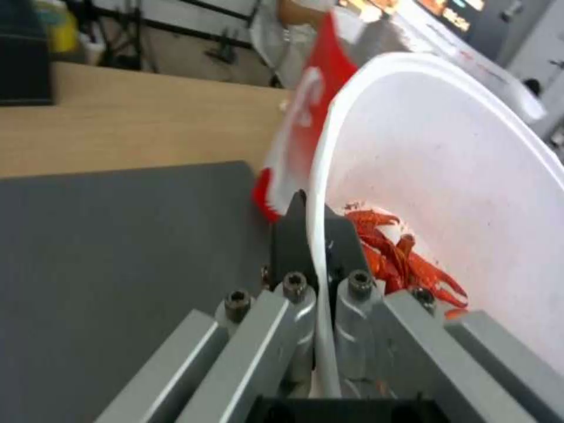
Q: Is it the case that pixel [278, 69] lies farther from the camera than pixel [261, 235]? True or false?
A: true
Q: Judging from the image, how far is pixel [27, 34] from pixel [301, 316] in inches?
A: 21.4 inches
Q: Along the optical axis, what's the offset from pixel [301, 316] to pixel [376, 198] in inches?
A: 5.4 inches
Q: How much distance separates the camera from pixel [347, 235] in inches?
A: 4.8 inches
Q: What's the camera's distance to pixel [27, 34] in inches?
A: 16.3 inches
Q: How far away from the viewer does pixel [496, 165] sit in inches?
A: 7.8 inches
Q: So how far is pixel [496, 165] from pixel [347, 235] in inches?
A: 5.8 inches
